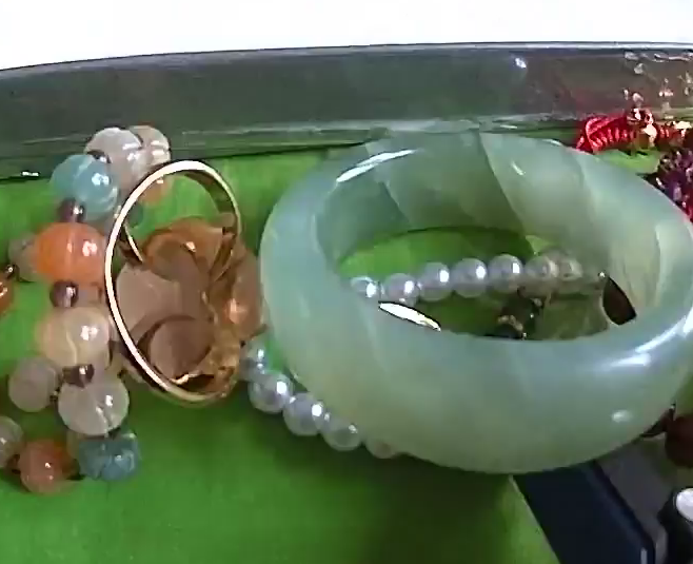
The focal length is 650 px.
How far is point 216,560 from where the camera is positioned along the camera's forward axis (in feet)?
0.33

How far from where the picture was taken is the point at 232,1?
164 millimetres

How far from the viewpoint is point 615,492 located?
81 mm

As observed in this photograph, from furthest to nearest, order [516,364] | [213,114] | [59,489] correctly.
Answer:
[213,114] > [59,489] > [516,364]

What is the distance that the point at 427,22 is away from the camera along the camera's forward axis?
172 millimetres

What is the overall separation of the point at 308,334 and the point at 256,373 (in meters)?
0.04

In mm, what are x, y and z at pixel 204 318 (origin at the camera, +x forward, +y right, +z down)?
(107, -23, 6)

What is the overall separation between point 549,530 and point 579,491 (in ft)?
0.04

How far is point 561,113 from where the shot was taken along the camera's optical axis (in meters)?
0.15

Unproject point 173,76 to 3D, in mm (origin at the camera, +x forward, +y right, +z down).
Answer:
(113, -32, -38)

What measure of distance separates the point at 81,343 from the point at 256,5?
0.12 meters

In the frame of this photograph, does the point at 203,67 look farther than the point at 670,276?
Yes

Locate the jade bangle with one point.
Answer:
(484, 297)

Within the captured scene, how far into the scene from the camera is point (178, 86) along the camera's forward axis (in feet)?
0.38

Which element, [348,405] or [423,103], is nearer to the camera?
[348,405]

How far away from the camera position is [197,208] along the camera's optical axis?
12.4 centimetres

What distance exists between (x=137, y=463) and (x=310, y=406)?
0.03 m

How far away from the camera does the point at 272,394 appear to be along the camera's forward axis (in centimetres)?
11.3
